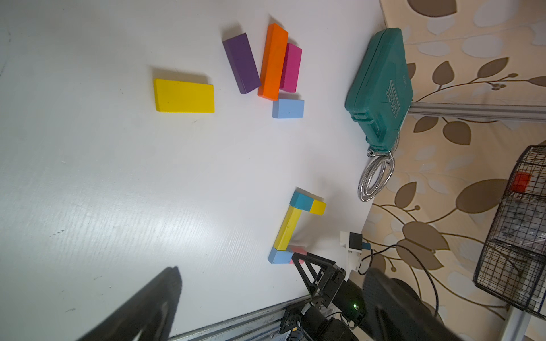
[request] Does a 6.5 centimetres opening suffice to grasp the purple block at pixel 236,45 across its width? Return a boolean.
[reply] true
[request] Report the point-to-point distance between the purple block at pixel 236,45 and the orange bar at pixel 277,36. (Unit: cm) Reply in plain English.
[reply] distance from the purple block at pixel 236,45 to the orange bar at pixel 277,36 is roughly 6.8 centimetres
[request] how far apart the small yellow block at pixel 319,206 and the magenta block at pixel 293,57
(Unit: cm) Reply in plain English.
[reply] The magenta block at pixel 293,57 lies at a distance from the small yellow block at pixel 319,206 of about 29.7 centimetres.
[request] what depth is the small yellow block at pixel 319,206 at
(Unit: cm) Reply in plain English.
[reply] The depth of the small yellow block at pixel 319,206 is 44.5 centimetres.
